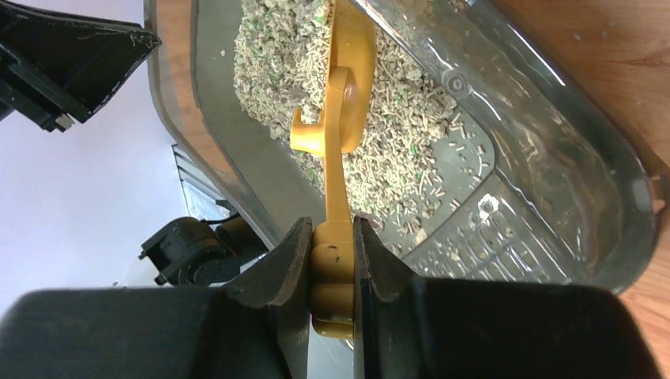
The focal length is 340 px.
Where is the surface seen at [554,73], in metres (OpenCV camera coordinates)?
(0.083, -0.043, 0.125)

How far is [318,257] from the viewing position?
11.6 cm

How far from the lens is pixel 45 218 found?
0.541 m

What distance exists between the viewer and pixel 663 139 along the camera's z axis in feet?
0.526

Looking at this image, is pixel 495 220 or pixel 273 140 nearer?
pixel 495 220

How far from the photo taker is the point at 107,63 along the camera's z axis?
0.241 m

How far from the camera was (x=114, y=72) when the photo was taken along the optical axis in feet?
0.808

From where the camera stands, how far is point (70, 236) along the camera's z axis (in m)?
0.575

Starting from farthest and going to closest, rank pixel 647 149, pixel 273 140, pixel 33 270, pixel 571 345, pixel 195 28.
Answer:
pixel 33 270 → pixel 273 140 → pixel 195 28 → pixel 647 149 → pixel 571 345

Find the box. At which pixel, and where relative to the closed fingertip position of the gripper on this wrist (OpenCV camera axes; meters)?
[553, 158], offset (0.084, -0.029, -0.023)

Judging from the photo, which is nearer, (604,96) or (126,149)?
(604,96)

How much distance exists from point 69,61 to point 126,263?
54.9cm

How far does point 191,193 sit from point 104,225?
158 millimetres

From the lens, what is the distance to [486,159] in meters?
0.221

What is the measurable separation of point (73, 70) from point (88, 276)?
0.533m

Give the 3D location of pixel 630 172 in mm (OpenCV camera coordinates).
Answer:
(108, -5, 121)

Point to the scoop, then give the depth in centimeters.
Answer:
(348, 79), 19.2 centimeters

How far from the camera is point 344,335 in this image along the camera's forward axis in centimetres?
11.2

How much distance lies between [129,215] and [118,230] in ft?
0.107
